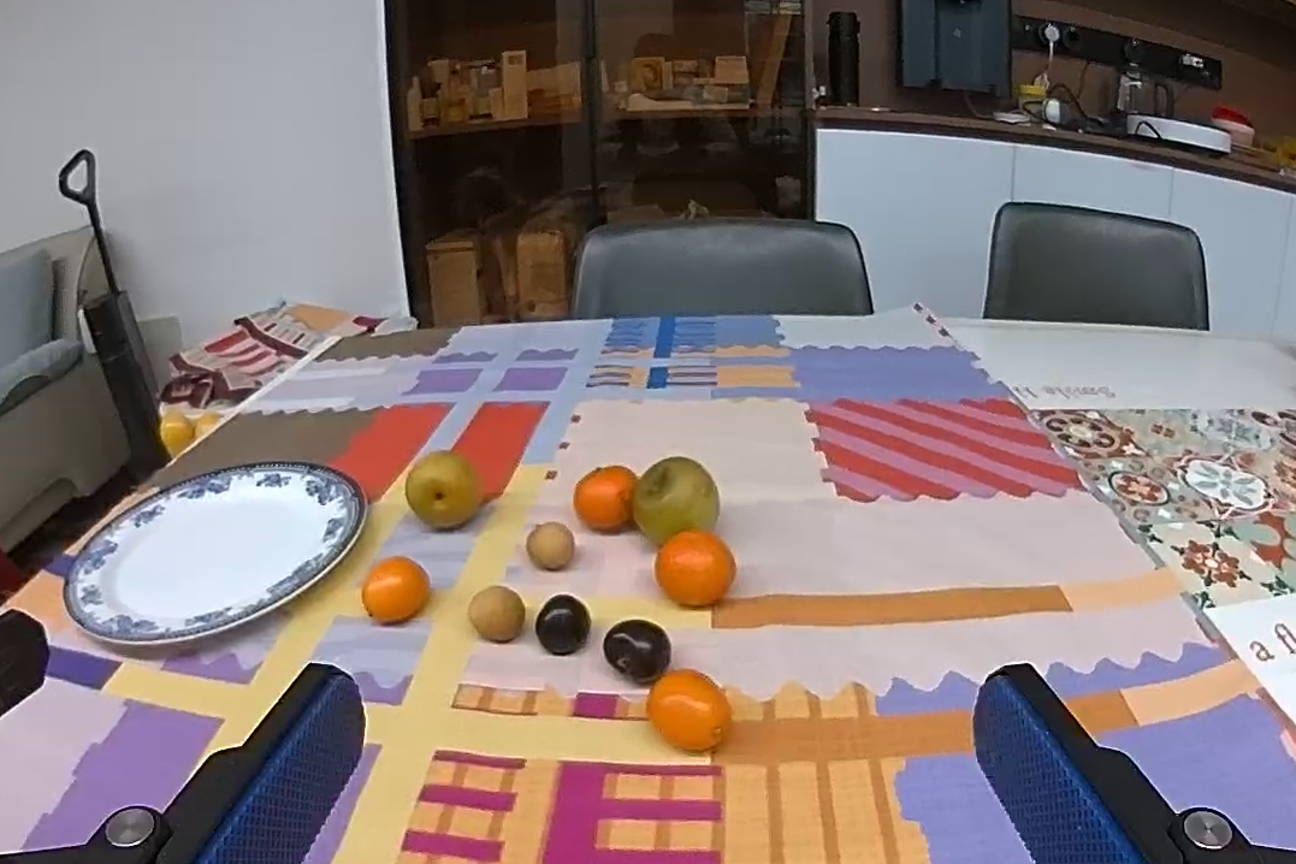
the yellow pear broader than 1 inch -> yes
Please give distance of the blue-rimmed white plate near (112, 614) from the yellow pear near (443, 486). Tell me briefly. -> Roughly 8.9 inches.
How far does the green apple lie from the point of view of this shot? Tell me briefly. -> 15.9 inches.
